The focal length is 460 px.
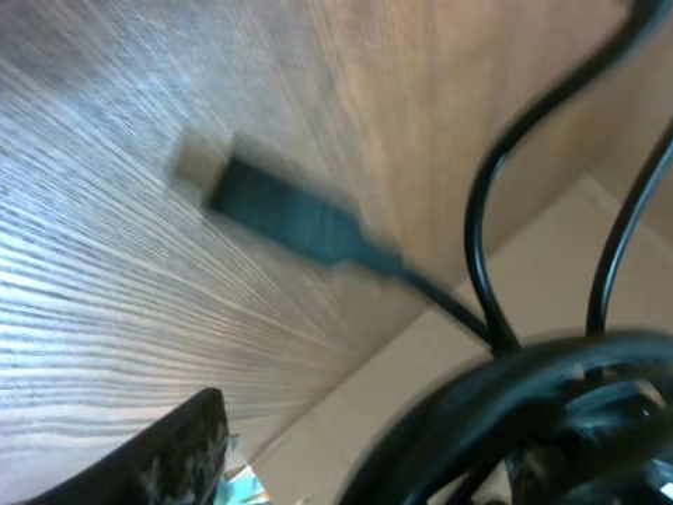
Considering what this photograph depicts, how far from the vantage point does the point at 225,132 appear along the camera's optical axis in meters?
0.182

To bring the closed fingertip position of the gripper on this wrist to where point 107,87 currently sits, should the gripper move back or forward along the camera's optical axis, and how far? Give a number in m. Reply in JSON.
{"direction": "forward", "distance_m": 0.046}

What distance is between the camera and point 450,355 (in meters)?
0.753

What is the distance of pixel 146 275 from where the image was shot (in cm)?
22.1

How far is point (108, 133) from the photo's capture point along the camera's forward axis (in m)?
0.153

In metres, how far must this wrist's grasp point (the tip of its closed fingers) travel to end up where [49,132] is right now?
0.123

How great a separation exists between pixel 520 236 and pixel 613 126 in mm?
231

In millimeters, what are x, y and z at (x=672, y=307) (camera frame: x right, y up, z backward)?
(545, -90, -692)

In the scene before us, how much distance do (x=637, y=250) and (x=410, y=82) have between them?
69.1cm

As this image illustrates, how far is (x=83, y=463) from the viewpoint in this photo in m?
0.341

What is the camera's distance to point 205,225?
0.721ft

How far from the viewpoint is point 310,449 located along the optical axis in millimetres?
765

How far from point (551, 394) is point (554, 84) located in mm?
345

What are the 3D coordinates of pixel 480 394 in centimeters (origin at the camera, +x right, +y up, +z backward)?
(2.6, -2.6, -8.1)

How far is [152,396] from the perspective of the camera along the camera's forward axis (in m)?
0.329

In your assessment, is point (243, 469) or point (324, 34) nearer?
point (324, 34)

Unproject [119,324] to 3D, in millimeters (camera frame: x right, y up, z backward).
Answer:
(-109, -37, -238)

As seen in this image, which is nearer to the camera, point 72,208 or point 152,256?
point 72,208

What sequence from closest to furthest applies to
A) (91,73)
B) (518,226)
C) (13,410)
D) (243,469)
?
(91,73) → (13,410) → (518,226) → (243,469)

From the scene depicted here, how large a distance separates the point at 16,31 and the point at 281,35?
0.079 metres

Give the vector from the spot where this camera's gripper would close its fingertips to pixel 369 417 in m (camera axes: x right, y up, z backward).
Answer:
(0.050, -0.242, -0.664)

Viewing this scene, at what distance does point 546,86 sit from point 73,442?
0.426 m

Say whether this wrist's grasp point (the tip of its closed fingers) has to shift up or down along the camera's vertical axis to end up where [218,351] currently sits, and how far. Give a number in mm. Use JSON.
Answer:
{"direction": "down", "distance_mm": 39}

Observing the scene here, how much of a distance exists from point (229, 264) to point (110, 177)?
0.101 meters

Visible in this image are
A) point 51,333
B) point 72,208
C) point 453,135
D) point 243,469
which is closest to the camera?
point 72,208

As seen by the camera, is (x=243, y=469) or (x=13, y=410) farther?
(x=243, y=469)

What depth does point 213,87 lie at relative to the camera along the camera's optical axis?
0.164 m
